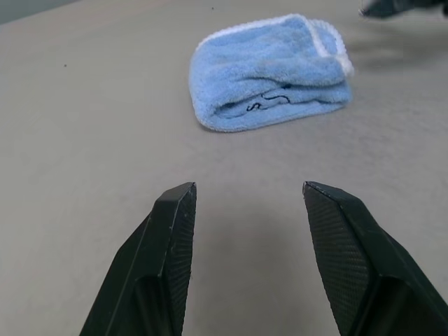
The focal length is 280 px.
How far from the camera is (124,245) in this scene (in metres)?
0.07

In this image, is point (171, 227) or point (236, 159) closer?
point (171, 227)

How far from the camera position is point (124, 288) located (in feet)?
0.19

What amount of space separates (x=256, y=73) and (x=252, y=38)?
0.06m

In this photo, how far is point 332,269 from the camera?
0.255 ft

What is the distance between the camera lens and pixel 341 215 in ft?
0.24

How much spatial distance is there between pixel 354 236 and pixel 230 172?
140mm

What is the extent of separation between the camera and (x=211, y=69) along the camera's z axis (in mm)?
226

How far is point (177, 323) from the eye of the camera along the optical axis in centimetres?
7.0

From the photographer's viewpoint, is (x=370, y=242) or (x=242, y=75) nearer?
(x=370, y=242)

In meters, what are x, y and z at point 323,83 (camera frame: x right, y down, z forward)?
(0.078, -0.067, 0.217)

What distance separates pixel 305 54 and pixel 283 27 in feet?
0.15

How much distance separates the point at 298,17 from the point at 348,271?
0.840 feet

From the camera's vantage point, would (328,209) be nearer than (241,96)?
Yes

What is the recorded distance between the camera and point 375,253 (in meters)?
0.06

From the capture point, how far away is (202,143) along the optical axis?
224 mm

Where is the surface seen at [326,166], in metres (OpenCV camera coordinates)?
(0.075, -0.002, 0.202)
